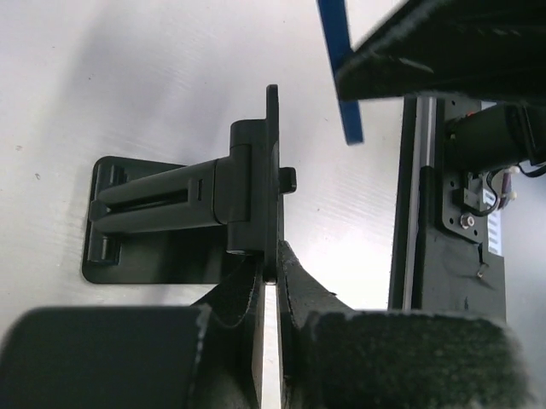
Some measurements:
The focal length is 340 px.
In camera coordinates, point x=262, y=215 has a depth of 0.12 m.
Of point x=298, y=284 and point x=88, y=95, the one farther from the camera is point x=88, y=95.
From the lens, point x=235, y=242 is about 0.12 m away.
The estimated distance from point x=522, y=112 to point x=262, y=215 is 0.30 m.
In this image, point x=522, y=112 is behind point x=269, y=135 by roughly 0.17 m.
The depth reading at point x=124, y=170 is 0.19 m.
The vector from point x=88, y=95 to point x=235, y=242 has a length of 0.14 m.
